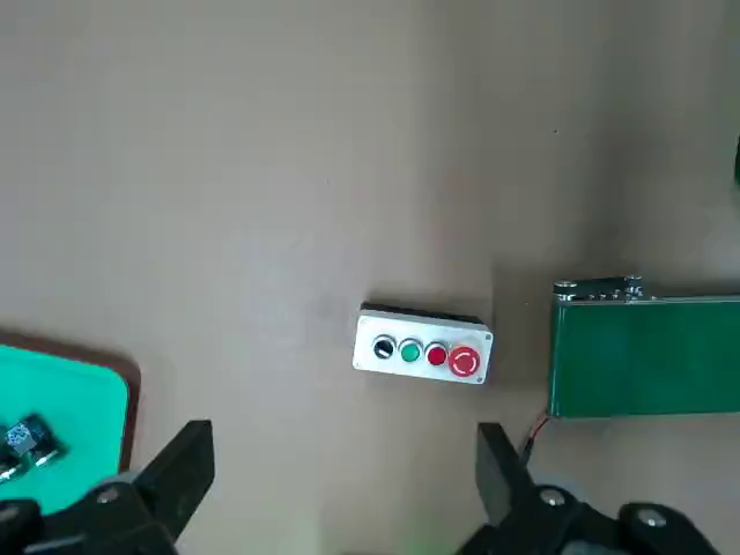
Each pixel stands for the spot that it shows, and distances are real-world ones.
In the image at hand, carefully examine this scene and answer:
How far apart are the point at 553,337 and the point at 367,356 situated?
0.790ft

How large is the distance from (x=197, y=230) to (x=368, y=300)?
9.81 inches

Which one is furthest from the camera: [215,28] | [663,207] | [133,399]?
[133,399]

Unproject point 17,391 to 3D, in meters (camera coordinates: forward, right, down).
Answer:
(0.644, -0.513, 0.156)

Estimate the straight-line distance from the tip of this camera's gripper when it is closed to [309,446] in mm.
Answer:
552

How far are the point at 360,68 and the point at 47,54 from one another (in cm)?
39.1

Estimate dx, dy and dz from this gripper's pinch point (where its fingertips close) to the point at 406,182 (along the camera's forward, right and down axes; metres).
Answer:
(0.433, 0.053, -0.184)

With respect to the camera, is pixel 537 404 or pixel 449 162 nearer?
pixel 449 162

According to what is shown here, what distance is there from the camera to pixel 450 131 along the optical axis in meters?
0.575

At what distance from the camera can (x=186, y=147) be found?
0.580 meters

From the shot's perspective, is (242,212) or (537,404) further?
(537,404)

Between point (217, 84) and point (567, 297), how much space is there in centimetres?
51.4

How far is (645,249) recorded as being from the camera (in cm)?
60.5

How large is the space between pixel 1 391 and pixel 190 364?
278 millimetres

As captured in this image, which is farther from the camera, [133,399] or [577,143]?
[133,399]

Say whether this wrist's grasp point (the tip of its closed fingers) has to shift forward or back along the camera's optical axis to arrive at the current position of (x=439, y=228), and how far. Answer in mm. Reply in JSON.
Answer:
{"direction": "forward", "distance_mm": 444}

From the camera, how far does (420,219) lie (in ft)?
1.962

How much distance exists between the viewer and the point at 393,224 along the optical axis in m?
0.600

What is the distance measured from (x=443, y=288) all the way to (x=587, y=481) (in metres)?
0.379

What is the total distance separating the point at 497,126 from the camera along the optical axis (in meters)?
0.574

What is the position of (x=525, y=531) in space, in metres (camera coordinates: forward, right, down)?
(0.083, 0.029, 0.046)

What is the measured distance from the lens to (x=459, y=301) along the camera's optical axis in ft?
2.035

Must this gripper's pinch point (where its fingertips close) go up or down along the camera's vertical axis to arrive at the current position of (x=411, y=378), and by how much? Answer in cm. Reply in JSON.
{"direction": "down", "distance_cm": 8.5}

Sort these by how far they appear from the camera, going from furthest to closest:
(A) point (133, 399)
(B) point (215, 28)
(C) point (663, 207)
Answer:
(A) point (133, 399) → (C) point (663, 207) → (B) point (215, 28)

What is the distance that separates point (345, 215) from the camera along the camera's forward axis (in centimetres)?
59.8

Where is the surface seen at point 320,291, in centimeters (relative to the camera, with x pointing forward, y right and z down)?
(61.9, -7.0, 1.1)

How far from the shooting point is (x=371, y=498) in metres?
0.684
